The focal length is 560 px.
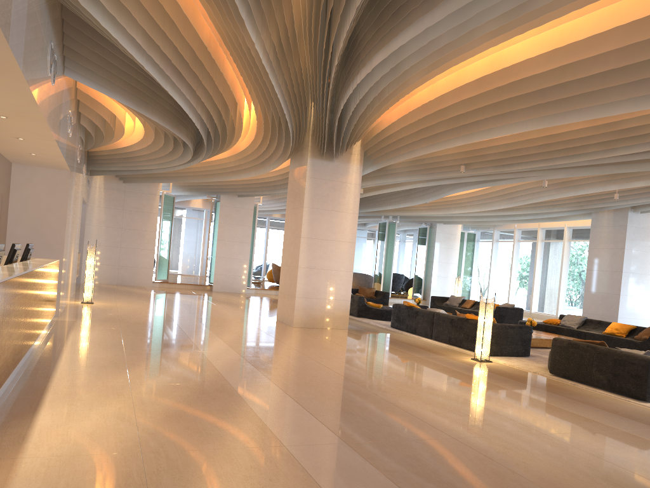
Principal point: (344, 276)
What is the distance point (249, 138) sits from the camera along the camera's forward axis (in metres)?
12.9

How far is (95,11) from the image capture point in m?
5.34

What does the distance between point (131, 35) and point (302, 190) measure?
5831mm

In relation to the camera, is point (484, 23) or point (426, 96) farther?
point (426, 96)

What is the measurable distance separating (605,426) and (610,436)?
0.42 m

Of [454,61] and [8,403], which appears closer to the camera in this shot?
[8,403]

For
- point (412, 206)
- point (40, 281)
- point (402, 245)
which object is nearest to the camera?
point (40, 281)

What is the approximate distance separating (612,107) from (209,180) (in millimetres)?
12343

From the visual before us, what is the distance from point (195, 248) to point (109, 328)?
62.1ft

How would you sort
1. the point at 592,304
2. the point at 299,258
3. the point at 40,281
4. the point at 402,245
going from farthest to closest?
the point at 402,245
the point at 592,304
the point at 299,258
the point at 40,281

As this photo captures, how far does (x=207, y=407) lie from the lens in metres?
5.04

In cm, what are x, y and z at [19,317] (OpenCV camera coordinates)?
(-297, 37, 513)

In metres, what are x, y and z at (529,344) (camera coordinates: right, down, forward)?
(3.35, 1.23, 10.17)

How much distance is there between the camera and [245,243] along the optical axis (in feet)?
68.5

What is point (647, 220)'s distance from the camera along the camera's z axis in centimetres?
1552

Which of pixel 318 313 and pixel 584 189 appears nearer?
pixel 318 313

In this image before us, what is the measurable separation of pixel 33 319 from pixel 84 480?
361cm

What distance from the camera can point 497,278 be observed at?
955 inches

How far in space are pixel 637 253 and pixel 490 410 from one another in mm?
11744

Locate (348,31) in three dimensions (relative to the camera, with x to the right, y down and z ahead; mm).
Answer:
(35, -2338, 5376)

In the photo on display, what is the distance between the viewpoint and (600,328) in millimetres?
13752

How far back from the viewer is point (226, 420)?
470 centimetres

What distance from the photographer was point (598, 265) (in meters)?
16.0
